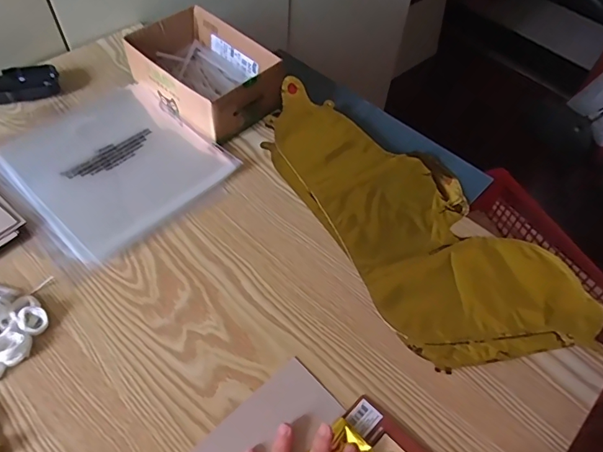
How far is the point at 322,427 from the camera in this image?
14.56 inches

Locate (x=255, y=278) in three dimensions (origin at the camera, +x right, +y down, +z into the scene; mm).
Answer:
(-48, 55, 475)

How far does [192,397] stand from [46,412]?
12.4 cm

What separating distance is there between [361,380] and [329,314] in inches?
2.84

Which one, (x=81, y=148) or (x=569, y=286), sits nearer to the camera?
(x=569, y=286)

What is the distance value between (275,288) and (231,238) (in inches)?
3.19

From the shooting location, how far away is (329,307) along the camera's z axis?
0.459 meters

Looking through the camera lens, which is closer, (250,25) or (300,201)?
(300,201)

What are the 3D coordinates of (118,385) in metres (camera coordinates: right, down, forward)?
(-0.164, 0.143, 0.401)

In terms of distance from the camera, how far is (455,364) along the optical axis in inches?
16.82

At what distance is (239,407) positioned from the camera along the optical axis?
1.293ft

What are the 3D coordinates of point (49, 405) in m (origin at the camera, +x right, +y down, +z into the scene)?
(-0.218, 0.156, 0.388)

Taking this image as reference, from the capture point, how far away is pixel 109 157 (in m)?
0.561

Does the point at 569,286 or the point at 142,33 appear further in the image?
the point at 142,33

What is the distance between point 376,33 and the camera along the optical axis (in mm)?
1538

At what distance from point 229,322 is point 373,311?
145mm

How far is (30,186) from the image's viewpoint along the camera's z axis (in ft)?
1.725

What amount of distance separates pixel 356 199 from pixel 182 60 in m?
0.332

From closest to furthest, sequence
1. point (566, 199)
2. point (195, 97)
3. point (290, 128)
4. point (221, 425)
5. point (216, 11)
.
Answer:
1. point (221, 425)
2. point (195, 97)
3. point (290, 128)
4. point (216, 11)
5. point (566, 199)

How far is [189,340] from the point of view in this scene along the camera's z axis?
430mm

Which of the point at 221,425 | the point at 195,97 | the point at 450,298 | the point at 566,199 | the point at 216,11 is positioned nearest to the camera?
the point at 221,425

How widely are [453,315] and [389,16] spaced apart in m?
1.300

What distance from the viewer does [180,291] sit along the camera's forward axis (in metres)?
0.460
